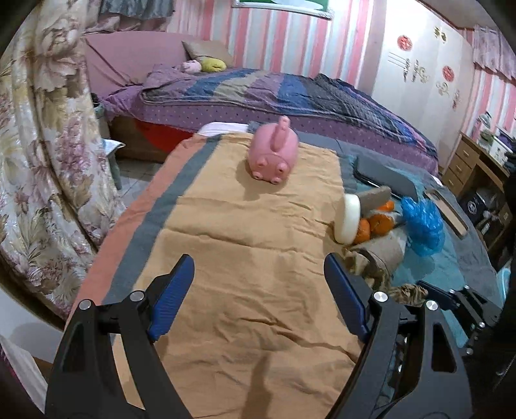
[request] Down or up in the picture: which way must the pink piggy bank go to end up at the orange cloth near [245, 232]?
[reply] Down
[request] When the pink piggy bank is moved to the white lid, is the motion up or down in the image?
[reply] Down
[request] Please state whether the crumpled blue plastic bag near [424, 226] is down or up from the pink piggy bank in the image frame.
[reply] Down
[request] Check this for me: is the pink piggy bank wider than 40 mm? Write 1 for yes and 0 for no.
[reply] 1
